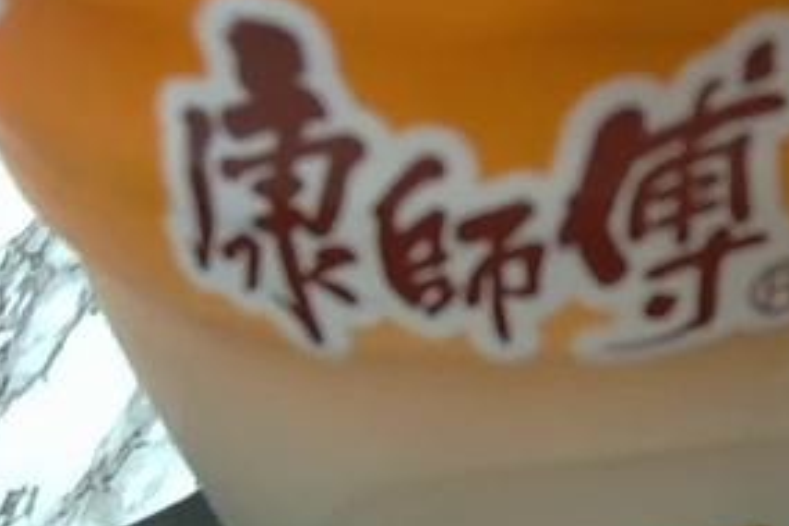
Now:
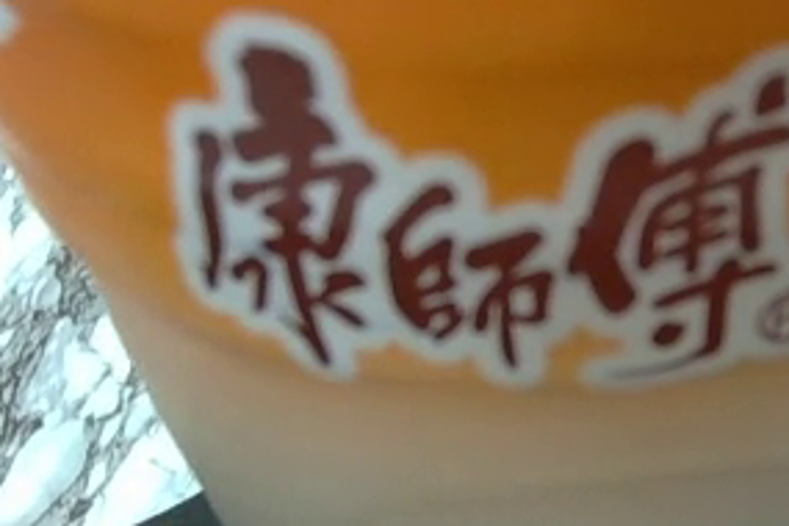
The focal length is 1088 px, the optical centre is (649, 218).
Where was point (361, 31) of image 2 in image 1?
moved
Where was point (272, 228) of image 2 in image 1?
moved
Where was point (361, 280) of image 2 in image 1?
moved
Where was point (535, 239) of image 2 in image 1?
moved
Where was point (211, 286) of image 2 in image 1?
moved
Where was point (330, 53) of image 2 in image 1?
moved
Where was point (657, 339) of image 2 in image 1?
moved
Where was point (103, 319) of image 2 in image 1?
out of view
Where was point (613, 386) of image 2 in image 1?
moved
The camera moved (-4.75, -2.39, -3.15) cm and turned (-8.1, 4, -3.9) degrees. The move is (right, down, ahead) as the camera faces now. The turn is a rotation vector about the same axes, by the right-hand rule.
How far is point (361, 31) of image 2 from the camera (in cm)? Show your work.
In image 1: it moved, so can't triangulate
Depth: about 4.2 cm
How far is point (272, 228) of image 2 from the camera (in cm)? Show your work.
In image 1: it moved, so can't triangulate
Depth: about 4.8 cm
